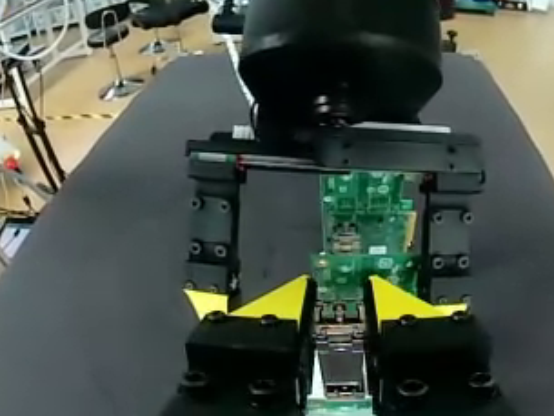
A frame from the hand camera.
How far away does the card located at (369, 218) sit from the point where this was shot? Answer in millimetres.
273 mm.
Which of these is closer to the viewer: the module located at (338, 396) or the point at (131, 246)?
The module located at (338, 396).
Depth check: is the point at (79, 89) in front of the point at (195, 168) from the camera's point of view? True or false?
False.
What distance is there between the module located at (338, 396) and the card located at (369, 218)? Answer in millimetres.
161 mm.
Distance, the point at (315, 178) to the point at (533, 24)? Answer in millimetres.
3731 mm.
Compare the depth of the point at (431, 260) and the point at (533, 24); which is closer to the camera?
The point at (431, 260).
